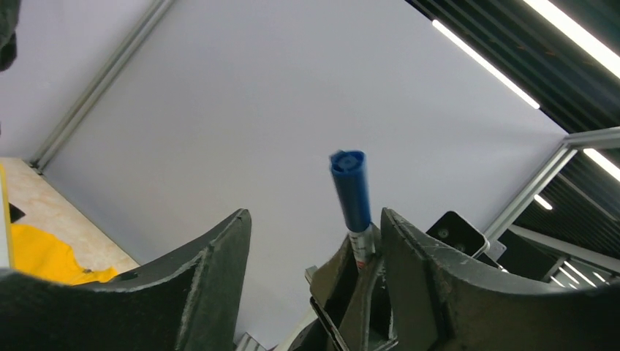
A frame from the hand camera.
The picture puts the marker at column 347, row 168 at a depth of 9.8 cm.
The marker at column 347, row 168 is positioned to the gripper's right.
